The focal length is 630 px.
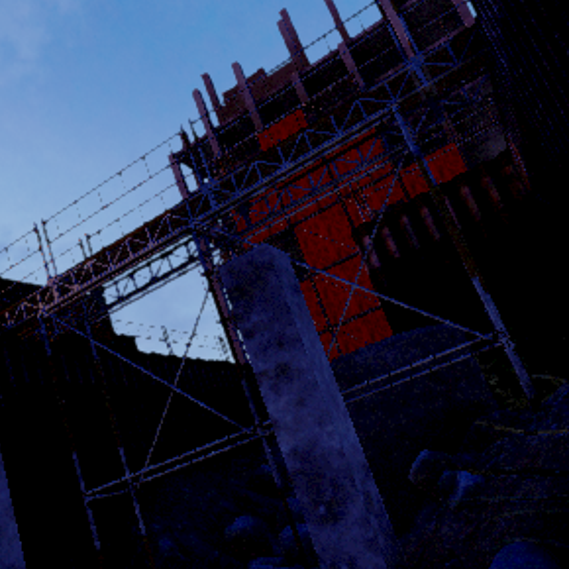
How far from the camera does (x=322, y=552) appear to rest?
5.86 meters

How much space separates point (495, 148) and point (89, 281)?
127 ft

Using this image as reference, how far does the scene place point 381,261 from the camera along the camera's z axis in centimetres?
1602

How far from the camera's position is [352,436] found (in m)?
6.39

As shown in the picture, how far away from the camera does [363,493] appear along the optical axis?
595cm

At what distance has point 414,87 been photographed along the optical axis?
1134cm

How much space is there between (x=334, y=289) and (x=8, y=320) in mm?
32124

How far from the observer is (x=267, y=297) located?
21.4 ft

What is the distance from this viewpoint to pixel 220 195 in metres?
12.2

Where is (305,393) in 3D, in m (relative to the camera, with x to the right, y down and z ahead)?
(0.17, 1.10, 6.20)

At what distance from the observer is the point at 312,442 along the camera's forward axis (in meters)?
6.08

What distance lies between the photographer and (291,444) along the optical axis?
616 centimetres

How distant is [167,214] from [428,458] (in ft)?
21.0

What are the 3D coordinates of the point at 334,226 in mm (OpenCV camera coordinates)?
(3168, -3782, 44700)

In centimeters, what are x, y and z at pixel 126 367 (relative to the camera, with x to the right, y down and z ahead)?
(-492, 263, 1872)
